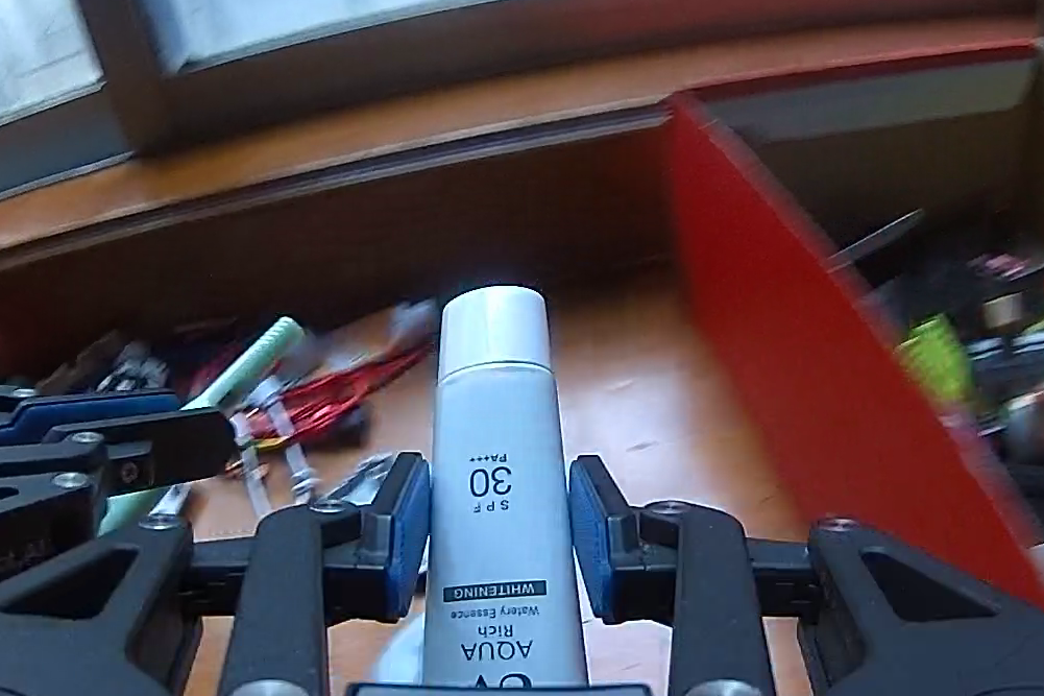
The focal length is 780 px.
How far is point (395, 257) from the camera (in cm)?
42.9
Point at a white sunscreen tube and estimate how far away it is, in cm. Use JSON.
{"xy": [501, 622], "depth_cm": 11.3}
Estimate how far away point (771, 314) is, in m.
0.28
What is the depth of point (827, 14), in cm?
47.4
